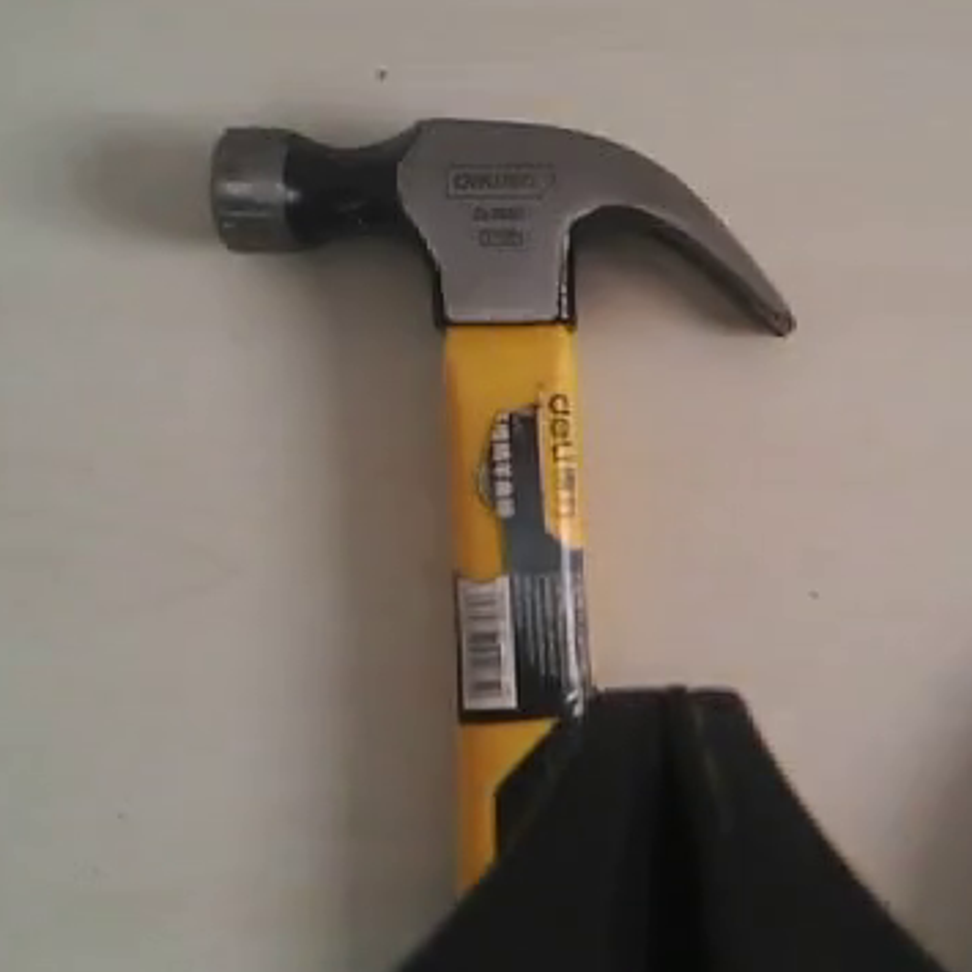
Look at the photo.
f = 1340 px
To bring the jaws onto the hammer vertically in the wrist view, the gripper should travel 0.026 meters up.
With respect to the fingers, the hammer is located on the left.
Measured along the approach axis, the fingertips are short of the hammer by 0.144 meters.
